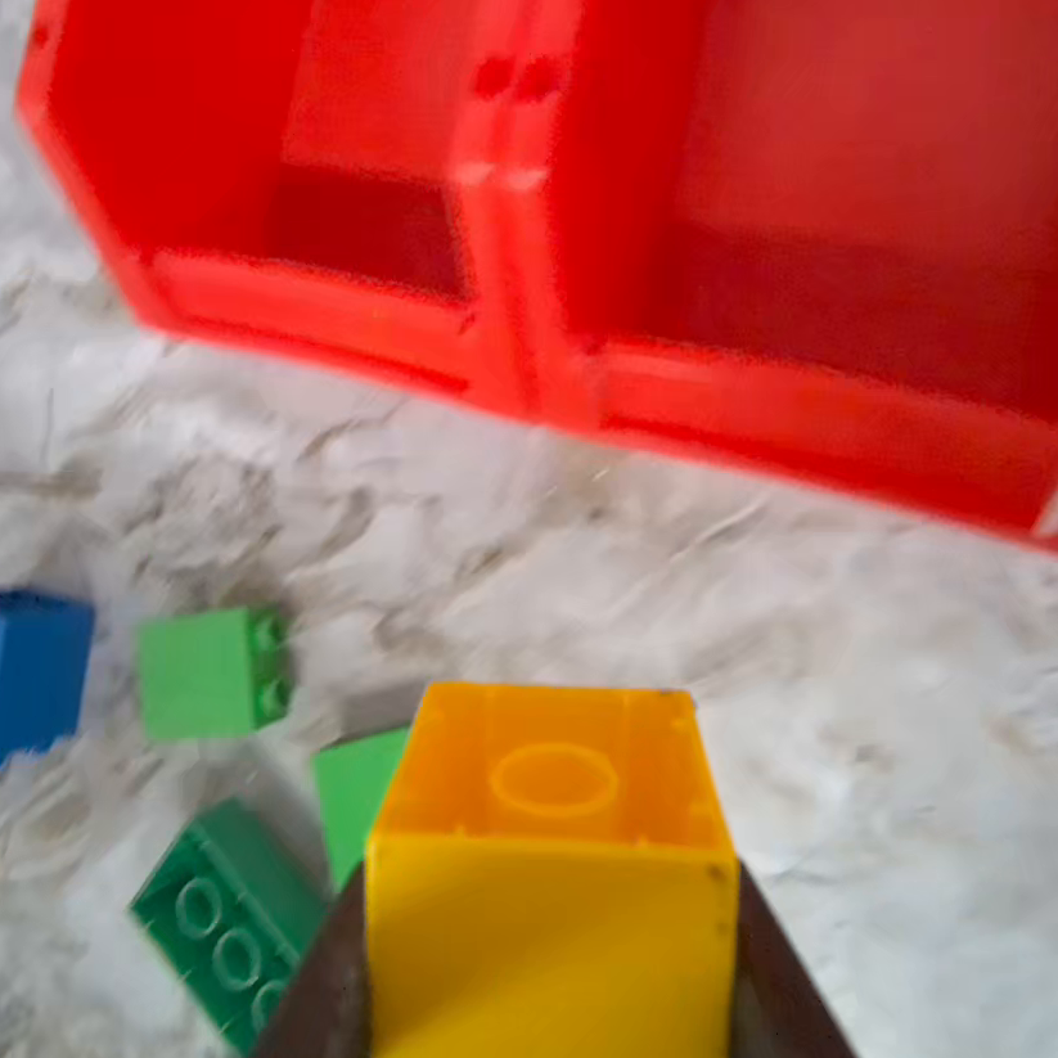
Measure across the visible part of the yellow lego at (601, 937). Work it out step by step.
Physical span ≈ 3.2 cm
Edges: (367, 937), (735, 937)
Span in the image = 735 - 367 = 368 px
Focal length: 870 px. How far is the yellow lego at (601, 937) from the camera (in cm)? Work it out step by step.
Depth = focal length · physical span / span in the image = 870 · 3.2 / 368 = 7.6 cm
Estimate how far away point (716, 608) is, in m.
0.212
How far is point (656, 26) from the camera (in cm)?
18.5
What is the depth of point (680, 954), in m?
0.073
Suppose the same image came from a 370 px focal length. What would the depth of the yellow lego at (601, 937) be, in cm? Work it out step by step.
Depth = focal length · physical span / span in the image = 370 · 3.2 / 368 = 3.2 cm
